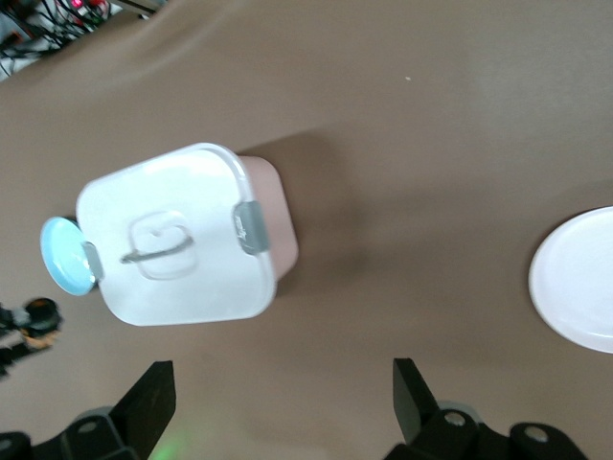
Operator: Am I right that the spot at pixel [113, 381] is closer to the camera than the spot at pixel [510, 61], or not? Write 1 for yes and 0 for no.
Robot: 0
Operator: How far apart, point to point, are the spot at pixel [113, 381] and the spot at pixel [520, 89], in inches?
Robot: 41.0
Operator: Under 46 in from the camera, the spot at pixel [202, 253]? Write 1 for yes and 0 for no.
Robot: 1
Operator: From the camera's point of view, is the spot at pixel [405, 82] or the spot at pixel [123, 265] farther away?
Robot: spot at pixel [123, 265]
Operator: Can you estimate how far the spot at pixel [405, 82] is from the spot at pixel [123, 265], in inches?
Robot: 19.4
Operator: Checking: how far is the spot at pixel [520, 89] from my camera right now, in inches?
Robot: 17.4
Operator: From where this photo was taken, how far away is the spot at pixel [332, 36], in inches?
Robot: 20.3
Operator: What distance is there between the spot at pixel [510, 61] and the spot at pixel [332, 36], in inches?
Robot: 9.1
